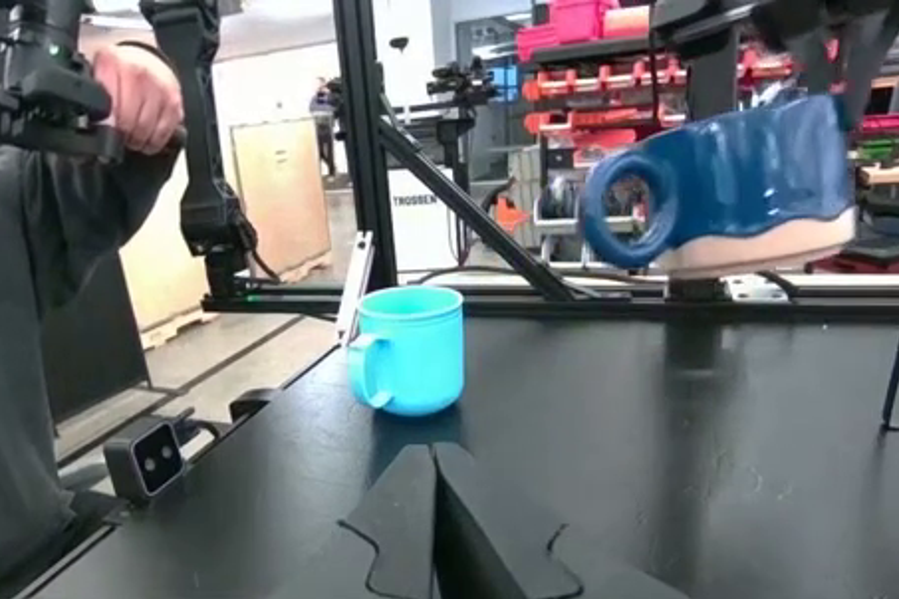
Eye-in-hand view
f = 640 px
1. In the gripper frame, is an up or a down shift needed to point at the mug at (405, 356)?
down
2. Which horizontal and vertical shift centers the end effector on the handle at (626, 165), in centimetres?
14 centimetres to the right, 3 centimetres up
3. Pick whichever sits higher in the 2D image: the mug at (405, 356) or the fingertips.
the mug at (405, 356)
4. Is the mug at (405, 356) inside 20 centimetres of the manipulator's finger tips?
no
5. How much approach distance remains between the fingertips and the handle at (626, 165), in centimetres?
30 centimetres
